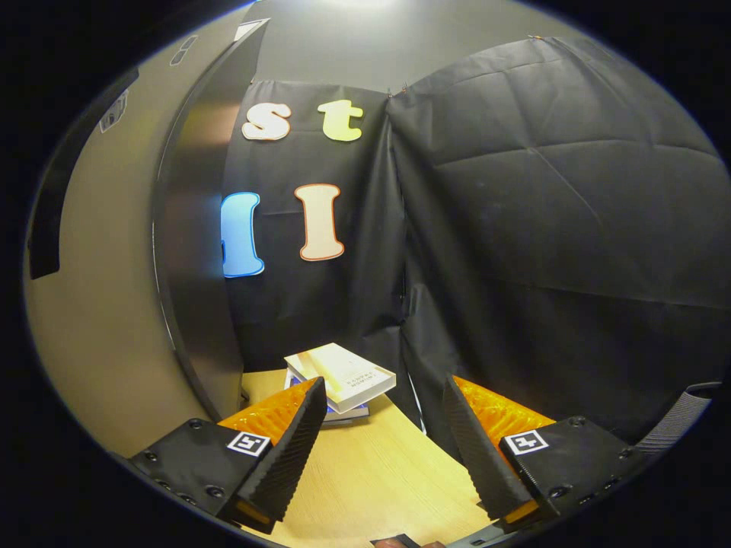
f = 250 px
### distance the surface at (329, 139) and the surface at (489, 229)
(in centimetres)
They're about 71.1 cm apart.

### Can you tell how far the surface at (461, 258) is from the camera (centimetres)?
Around 66.3 cm.

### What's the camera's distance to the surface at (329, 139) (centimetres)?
I'd estimate 80.5 cm.

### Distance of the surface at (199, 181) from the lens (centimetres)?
Its depth is about 30.5 cm.

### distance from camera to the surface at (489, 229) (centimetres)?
Approximately 54.6 cm.

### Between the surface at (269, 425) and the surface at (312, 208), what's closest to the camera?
The surface at (269, 425), it seems.

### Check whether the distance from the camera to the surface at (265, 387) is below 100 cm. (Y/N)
Y

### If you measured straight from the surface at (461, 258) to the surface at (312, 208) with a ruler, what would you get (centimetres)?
The distance is about 53.4 cm.

